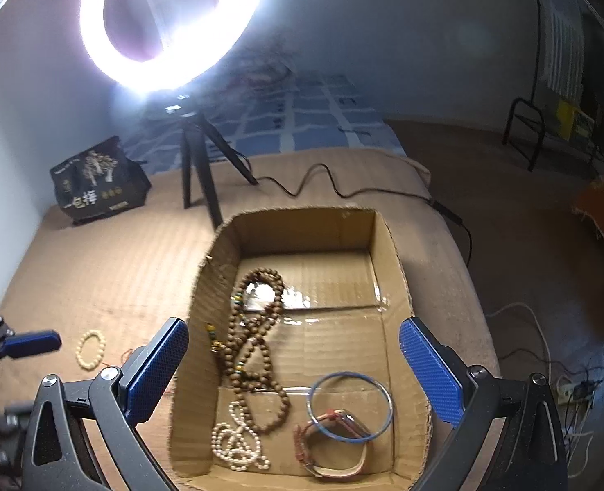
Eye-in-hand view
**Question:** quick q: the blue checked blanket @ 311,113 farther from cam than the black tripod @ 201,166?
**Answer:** yep

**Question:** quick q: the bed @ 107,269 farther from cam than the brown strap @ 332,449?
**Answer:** yep

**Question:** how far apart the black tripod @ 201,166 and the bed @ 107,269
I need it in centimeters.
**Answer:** roughly 23.0 centimeters

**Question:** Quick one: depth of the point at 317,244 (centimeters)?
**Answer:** Looks like 28.6 centimeters.

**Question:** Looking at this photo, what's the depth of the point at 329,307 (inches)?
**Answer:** It's roughly 9.5 inches from the lens.

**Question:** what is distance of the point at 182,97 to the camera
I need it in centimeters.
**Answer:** 24.9 centimeters, roughly.

